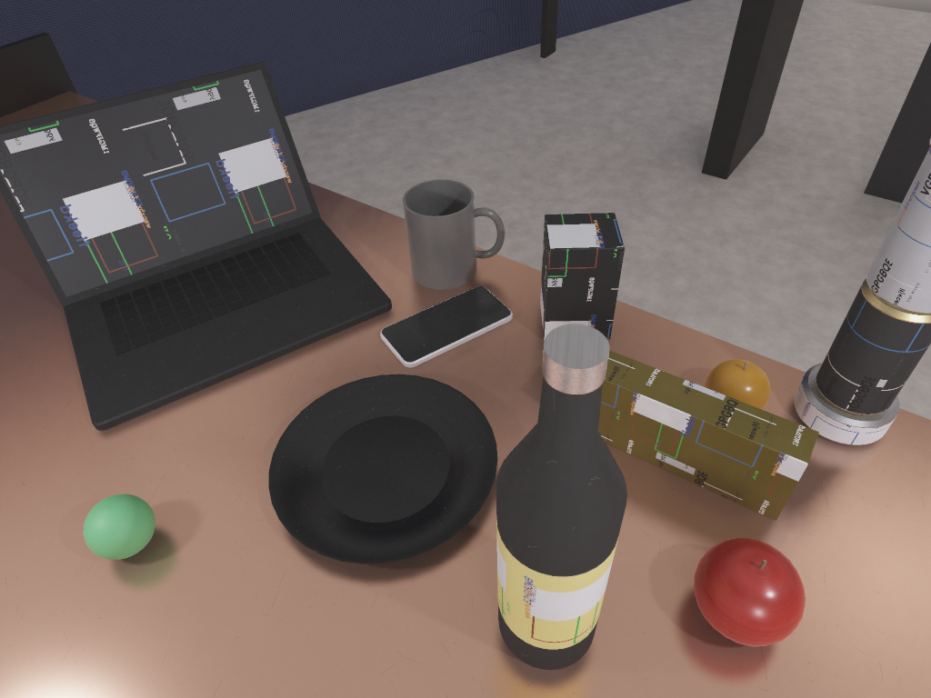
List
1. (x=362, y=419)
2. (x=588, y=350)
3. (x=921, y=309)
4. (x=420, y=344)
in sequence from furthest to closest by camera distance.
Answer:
(x=420, y=344), (x=362, y=419), (x=921, y=309), (x=588, y=350)

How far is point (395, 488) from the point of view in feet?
1.941

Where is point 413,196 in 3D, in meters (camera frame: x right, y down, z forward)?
(-0.064, -0.187, 0.785)

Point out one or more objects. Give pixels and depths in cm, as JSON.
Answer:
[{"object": "can", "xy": [873, 354], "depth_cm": 54.2}, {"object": "bottle", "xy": [559, 510], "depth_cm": 33.9}]

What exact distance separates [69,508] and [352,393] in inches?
11.06

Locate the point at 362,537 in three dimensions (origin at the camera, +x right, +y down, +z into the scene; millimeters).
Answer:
(-89, 163, 549)

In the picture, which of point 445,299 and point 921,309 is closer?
point 921,309

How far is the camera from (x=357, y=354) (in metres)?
0.726

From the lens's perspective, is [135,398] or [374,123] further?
[374,123]

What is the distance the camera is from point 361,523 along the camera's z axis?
565 millimetres

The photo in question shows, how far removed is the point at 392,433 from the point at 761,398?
0.357 meters

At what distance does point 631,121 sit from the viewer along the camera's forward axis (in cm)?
290.9

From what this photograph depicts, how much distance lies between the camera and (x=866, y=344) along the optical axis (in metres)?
0.541

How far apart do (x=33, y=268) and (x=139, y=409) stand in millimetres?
369

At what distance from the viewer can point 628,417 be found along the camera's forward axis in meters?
0.581

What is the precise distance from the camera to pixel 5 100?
1.238m

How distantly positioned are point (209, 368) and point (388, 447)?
23.4 cm

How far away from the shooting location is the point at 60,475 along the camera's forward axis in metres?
0.623
